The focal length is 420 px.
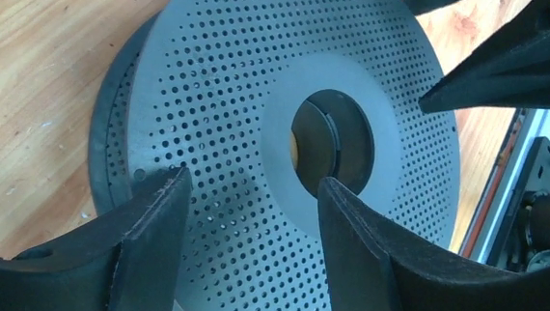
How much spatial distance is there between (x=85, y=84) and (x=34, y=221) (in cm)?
6.7

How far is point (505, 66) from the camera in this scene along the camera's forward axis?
18.4 cm

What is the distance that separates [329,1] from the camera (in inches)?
8.02

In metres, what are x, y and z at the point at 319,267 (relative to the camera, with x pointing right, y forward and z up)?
(0.019, 0.187, -0.049)

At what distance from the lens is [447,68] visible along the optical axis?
0.378m

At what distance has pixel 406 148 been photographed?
22.8 cm

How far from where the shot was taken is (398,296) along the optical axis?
66mm

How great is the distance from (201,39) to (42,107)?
3.35 inches

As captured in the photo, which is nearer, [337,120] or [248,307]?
[248,307]

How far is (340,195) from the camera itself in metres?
0.122

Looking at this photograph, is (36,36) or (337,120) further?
(337,120)

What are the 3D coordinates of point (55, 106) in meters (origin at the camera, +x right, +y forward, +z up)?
(-0.103, 0.188, 0.023)

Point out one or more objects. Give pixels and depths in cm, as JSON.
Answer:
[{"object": "spool", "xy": [243, 68], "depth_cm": 17.1}]

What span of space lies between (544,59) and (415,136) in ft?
0.237

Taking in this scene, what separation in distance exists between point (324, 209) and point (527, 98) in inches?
5.22

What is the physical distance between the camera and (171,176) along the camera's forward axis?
0.451ft

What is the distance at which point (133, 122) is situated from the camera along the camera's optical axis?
0.469ft
